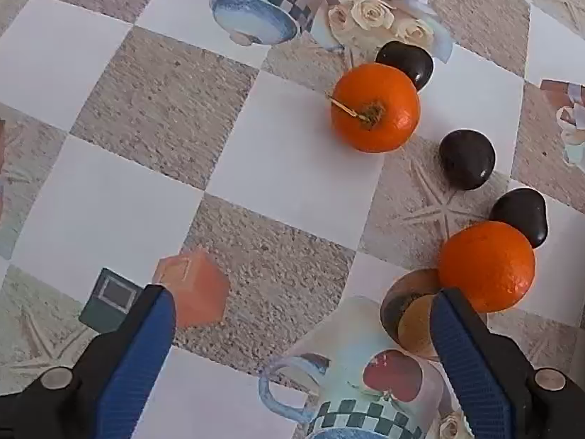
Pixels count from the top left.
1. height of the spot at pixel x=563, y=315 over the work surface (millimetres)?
Roughly 0 millimeters.
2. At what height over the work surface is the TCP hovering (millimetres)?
Roughly 40 millimeters.
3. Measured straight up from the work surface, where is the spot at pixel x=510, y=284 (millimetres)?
Roughly 32 millimeters.
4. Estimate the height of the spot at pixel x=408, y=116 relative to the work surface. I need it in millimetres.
Roughly 29 millimeters.
